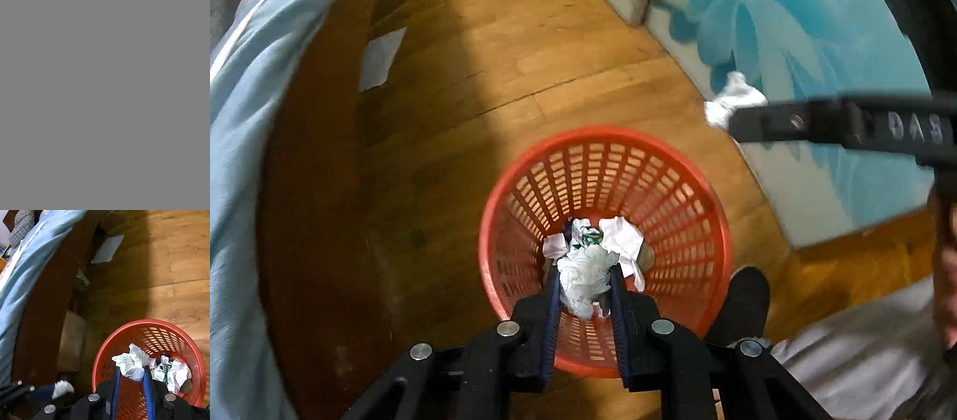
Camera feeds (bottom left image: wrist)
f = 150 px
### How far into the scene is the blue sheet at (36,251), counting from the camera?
34.0 centimeters

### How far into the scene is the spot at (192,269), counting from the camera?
55.0 centimeters

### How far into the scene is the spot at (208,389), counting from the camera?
34.7 centimeters

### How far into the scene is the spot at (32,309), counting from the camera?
33.8 centimeters

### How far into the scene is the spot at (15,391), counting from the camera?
16.0 centimeters

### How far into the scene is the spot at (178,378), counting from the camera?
37.8 centimeters

